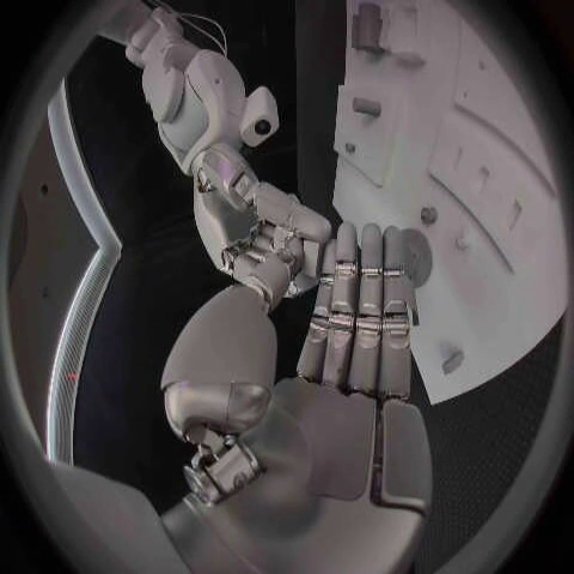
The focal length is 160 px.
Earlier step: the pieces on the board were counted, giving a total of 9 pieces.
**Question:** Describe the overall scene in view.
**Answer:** A grey, jointed robotic hand reaches forward from the bottom of a round, dark-edged view, and another robotic hand and arm is close by at the upper left. On the right is a pale board with several small grey pieces and slots on it. The background is mostly black, with a bright strip along the left side.

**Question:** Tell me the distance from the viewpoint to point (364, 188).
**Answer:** About 9.7 in

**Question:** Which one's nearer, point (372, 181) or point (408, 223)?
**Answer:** Point (408, 223)

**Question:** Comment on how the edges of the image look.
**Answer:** Dark, with a rounded black border

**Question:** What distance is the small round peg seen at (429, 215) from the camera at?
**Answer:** About 4.9 in

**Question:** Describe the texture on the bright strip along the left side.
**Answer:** Fine, closely spaced parallel lines

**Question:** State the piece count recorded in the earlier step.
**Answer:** 9 pieces

